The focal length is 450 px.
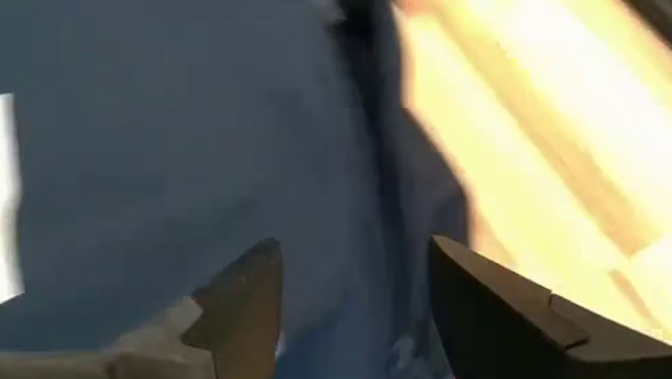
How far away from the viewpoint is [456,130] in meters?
0.325

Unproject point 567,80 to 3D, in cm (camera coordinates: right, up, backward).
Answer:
(16.8, 7.9, -33.0)

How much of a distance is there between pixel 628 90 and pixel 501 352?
0.326 meters

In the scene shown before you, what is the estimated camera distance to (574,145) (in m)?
0.317

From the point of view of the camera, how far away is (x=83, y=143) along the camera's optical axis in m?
0.229

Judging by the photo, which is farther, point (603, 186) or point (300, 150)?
point (603, 186)

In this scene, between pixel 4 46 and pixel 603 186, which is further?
pixel 603 186

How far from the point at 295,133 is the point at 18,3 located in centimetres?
18.5

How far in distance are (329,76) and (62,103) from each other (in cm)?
14.5

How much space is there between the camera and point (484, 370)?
0.260 ft

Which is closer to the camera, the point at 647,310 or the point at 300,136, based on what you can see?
the point at 300,136

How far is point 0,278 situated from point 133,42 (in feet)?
0.458

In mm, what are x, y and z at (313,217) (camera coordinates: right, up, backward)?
(-11, -13, -215)

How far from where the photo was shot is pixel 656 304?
0.286m

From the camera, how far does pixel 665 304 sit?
0.286 metres

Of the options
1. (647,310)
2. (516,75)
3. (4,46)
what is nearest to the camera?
(4,46)

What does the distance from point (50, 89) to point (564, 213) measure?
0.324 m

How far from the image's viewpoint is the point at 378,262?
8.49 inches

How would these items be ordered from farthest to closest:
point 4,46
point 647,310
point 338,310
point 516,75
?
point 516,75
point 647,310
point 4,46
point 338,310

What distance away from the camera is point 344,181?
0.727 ft

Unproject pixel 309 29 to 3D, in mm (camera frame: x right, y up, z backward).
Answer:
(-15, 89, -247)

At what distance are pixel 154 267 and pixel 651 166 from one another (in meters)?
0.320

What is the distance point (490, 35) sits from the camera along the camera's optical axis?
0.344 metres
